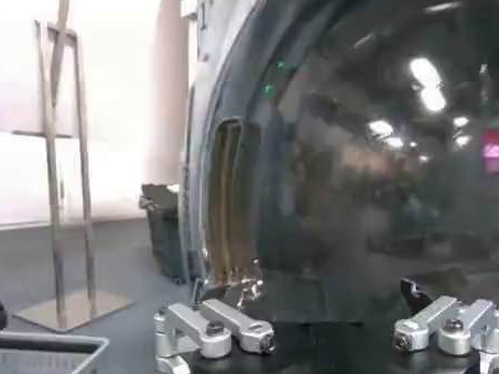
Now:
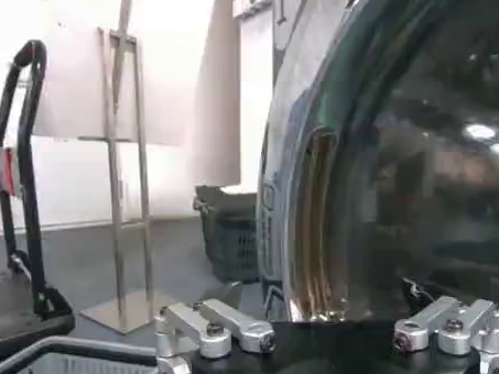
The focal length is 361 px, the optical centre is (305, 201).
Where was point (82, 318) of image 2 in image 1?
[14, 319]
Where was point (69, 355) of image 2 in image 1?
[2, 349]
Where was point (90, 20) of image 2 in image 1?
[26, 13]
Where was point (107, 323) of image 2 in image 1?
[43, 323]
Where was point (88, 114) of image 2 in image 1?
[23, 108]
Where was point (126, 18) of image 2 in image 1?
[65, 11]
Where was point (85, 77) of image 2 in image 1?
[20, 70]
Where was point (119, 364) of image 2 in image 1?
[55, 354]
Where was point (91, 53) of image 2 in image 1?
[27, 45]
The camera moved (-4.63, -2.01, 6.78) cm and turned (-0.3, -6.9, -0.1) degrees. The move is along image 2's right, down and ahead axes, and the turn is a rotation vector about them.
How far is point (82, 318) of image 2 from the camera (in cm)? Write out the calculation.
Same point in image 1: (14, 319)
Lens distortion: too large to triangulate
Depth ≈ 136.1 cm
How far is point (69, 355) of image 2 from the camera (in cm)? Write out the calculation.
Same point in image 1: (2, 349)
Lens distortion: too large to triangulate
Depth ≈ 73.5 cm
